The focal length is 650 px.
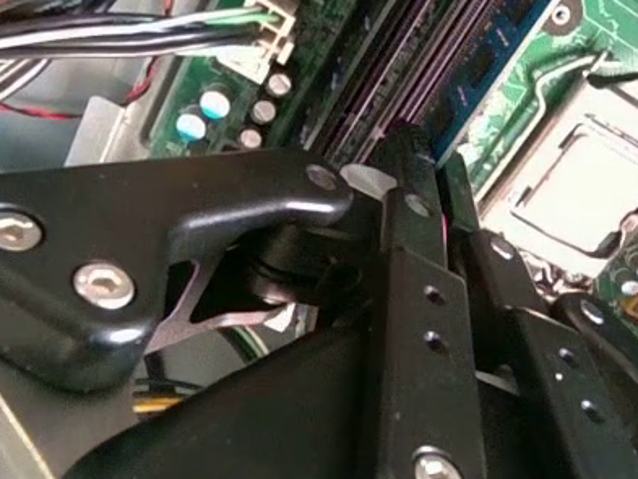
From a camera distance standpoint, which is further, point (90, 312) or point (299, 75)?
point (299, 75)

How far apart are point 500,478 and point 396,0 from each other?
116mm

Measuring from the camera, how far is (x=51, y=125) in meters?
0.203

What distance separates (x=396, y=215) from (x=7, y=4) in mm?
81

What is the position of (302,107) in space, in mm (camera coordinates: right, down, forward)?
(-4, -35, 171)

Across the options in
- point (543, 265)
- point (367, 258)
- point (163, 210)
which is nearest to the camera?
point (163, 210)

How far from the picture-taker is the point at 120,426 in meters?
0.074

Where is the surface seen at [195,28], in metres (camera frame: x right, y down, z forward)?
(-0.025, -0.043, 0.132)

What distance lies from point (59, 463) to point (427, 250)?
68 millimetres

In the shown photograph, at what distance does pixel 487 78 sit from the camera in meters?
0.153

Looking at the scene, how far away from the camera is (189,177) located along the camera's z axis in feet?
0.329

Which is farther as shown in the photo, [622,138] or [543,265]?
[543,265]

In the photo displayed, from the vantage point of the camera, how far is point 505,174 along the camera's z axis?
185 mm

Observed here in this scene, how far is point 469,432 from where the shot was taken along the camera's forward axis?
2.92 inches

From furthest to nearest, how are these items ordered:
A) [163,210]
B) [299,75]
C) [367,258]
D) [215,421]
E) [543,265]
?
[543,265]
[299,75]
[367,258]
[163,210]
[215,421]

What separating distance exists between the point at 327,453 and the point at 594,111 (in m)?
0.138

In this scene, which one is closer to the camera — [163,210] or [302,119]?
[163,210]

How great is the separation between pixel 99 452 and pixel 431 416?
0.035 meters

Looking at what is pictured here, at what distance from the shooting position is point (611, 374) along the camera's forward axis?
0.106 m

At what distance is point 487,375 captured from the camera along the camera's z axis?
96 millimetres

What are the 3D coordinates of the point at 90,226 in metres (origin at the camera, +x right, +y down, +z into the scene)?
(-0.028, -0.002, 0.083)

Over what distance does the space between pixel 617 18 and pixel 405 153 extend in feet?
0.235

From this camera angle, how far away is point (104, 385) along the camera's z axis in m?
0.076
